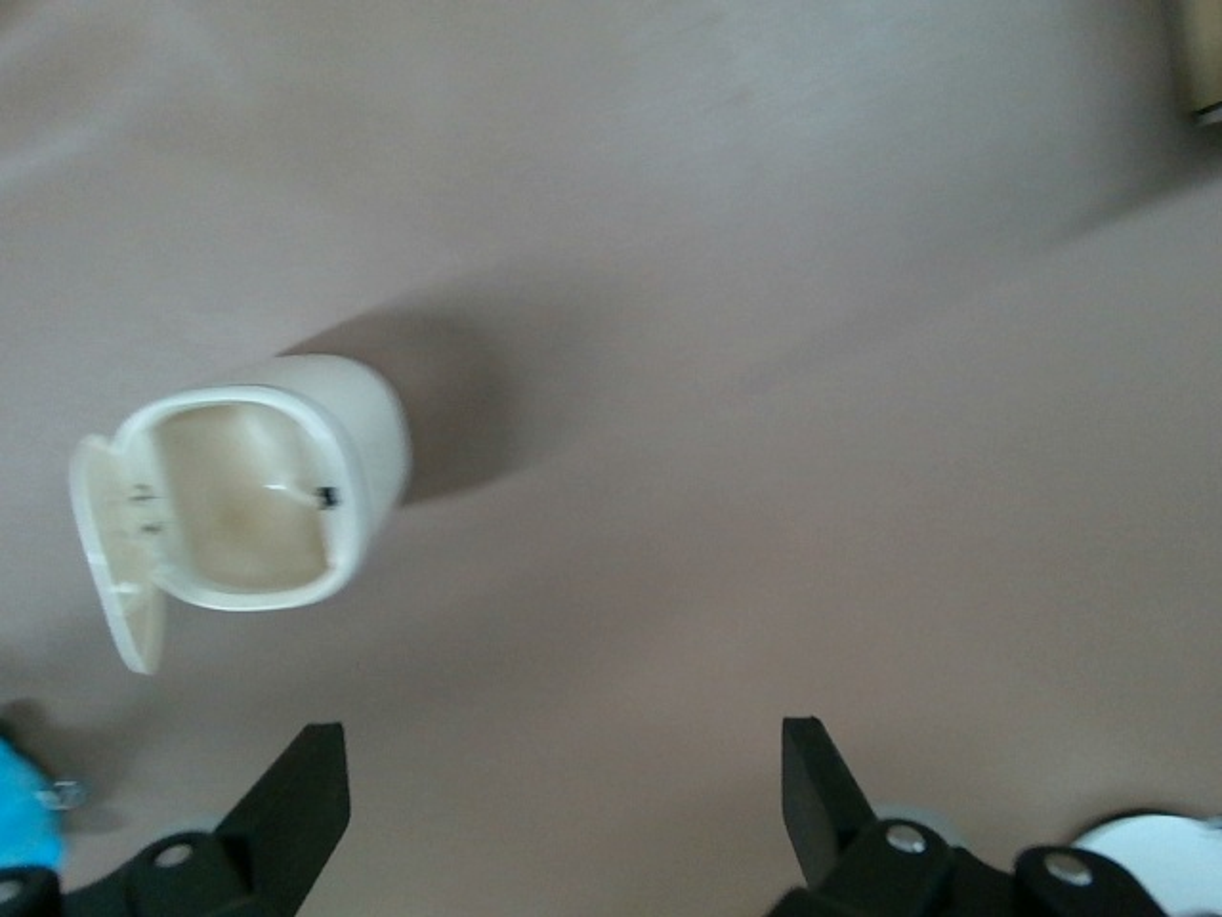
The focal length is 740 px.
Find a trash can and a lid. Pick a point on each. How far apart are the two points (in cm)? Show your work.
Trash can: pixel (239, 495), depth ≈ 47.9 cm
Lid: pixel (117, 545), depth ≈ 38.6 cm
Offset across the image ≈ 2.8 cm
Depth offset = 47.9 - 38.6 = 9.3 cm
Total distance = √(offset across the image² + depth offset²) = √(2.8² + 9.3²) = 9.7 cm
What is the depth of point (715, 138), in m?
0.47
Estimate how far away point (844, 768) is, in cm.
11.7
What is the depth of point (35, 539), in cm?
56.5
